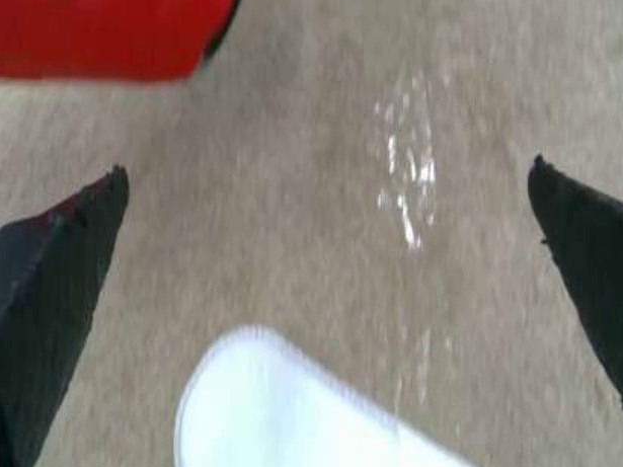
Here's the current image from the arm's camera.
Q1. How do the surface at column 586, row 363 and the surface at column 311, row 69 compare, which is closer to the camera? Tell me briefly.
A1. The surface at column 586, row 363 is in front.

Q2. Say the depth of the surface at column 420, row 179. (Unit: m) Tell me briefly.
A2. Roughly 0.311 m.

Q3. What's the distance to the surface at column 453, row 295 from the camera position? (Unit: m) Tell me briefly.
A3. That's 0.275 m.

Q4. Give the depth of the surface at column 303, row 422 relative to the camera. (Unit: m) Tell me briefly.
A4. Close to 0.274 m.

